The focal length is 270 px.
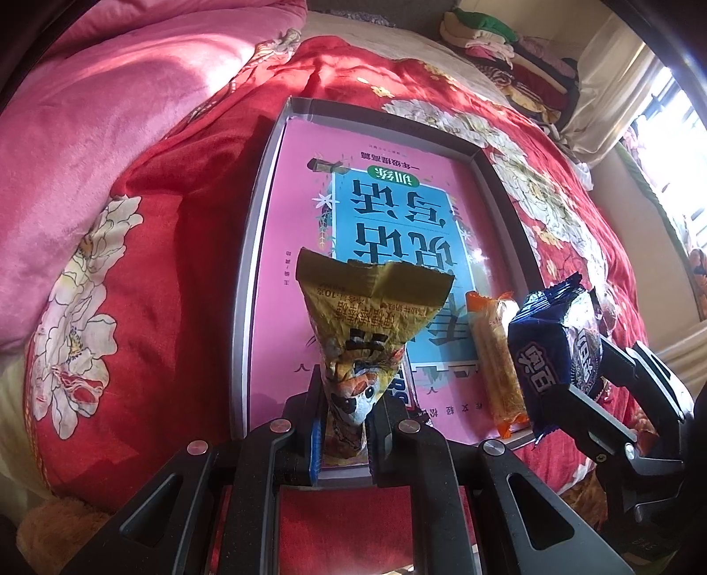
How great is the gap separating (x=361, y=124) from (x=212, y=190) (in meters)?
0.164

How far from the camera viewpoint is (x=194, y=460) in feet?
0.193

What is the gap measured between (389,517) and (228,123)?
330 mm

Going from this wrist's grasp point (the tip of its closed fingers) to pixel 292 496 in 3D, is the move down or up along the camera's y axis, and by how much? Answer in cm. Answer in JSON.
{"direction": "down", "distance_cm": 6.8}

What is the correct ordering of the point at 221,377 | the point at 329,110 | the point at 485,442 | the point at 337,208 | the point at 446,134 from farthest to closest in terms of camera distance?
the point at 446,134 > the point at 329,110 > the point at 337,208 > the point at 221,377 > the point at 485,442

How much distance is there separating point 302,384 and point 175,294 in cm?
9.7

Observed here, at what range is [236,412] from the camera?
0.106 metres

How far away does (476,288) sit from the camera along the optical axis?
20.2 cm

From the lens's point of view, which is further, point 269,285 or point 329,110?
point 329,110

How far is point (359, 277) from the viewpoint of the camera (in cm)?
6.4

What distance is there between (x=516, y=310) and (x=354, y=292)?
6.55 inches

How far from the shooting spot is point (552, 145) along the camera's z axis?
45.5cm

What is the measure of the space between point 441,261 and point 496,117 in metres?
0.502

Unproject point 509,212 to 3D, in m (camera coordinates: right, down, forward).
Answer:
(0.159, -0.090, 0.224)

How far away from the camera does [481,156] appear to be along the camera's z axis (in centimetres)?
25.5

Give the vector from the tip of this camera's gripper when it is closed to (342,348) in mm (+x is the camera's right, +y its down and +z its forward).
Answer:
(-1, -23, -62)

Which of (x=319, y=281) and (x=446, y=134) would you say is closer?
(x=319, y=281)

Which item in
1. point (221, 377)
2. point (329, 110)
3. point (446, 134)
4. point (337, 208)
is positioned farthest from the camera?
point (446, 134)

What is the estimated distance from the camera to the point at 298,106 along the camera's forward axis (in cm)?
21.4

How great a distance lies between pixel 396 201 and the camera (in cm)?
21.6

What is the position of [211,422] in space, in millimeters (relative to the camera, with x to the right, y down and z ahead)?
(-74, 64, 124)

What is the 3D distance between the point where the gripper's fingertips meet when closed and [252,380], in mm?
52

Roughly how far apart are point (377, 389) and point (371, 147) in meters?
0.239

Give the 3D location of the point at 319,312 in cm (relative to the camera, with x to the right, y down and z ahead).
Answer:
(-0.7, 0.2, 6.7)

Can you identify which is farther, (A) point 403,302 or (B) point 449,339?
(B) point 449,339

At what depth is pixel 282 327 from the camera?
0.498 feet

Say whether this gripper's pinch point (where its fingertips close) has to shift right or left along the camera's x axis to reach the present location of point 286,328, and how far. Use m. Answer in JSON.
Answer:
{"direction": "left", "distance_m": 0.034}
